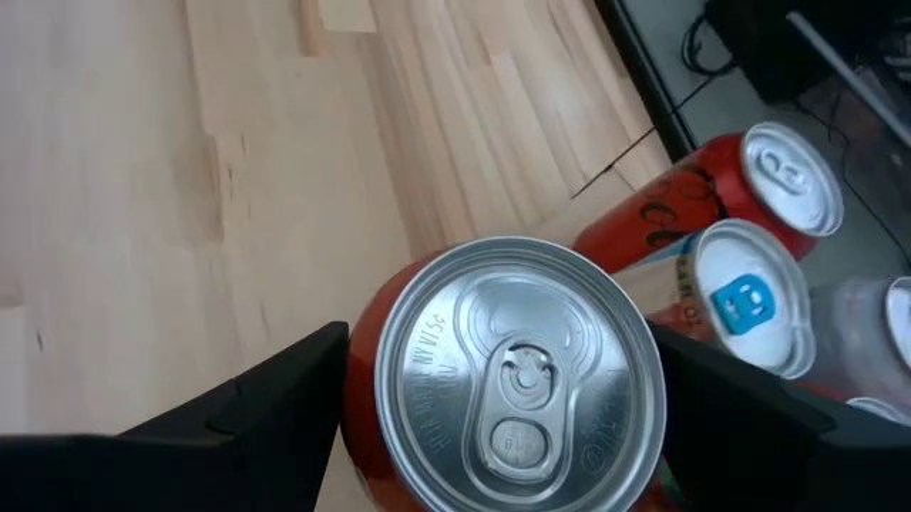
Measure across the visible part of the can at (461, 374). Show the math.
True size: about 5.8 cm
Edge pixels: (349, 374), (661, 374)
Size in pixels = 661 - 349 = 312 px
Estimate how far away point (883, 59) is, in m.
1.925
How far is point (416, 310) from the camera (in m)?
0.082
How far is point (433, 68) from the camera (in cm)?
37.5
